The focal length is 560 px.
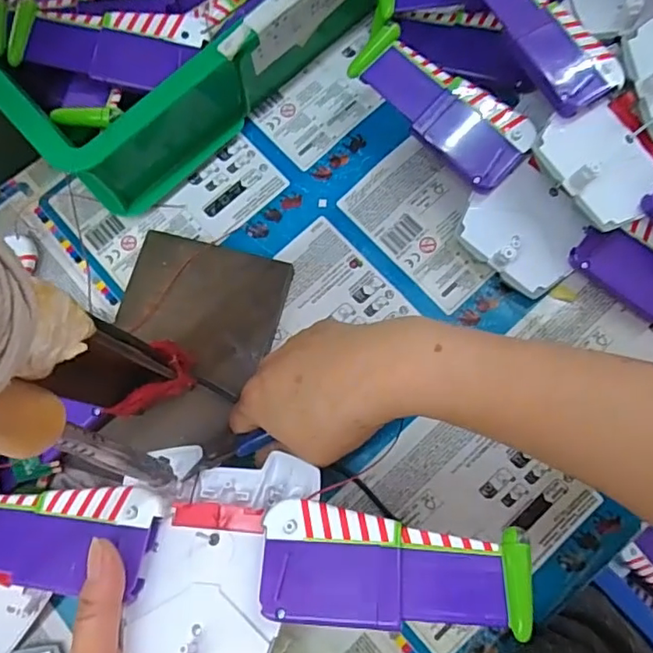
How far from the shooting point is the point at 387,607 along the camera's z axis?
0.25m

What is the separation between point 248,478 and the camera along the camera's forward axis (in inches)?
11.95

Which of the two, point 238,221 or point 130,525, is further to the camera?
point 238,221

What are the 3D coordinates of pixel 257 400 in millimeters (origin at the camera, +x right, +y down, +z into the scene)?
(-36, 38, 292)

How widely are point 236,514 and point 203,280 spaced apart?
0.15 m

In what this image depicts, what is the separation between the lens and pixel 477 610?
0.799 feet

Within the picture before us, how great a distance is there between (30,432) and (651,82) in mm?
362

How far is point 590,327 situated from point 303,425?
196mm

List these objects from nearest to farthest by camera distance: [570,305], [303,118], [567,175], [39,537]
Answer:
[39,537]
[567,175]
[570,305]
[303,118]

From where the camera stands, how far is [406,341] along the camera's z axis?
0.835 feet

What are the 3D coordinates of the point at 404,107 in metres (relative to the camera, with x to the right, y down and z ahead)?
(0.048, -0.137, 0.349)

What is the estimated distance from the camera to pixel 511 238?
348mm

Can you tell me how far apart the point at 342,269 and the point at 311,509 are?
0.542ft

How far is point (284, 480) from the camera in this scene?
0.30m

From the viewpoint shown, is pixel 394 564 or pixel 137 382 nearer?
pixel 394 564

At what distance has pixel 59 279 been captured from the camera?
1.261 ft

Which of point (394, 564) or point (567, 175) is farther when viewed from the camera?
point (567, 175)

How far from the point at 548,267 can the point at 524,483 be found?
0.13m

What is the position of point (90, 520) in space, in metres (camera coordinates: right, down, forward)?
(-0.119, 0.098, 0.282)

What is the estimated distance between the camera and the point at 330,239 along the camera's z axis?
380mm

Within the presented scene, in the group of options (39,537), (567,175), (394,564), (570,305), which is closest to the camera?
(394,564)

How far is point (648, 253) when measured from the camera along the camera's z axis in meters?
0.34

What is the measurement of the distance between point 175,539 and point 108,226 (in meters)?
0.22
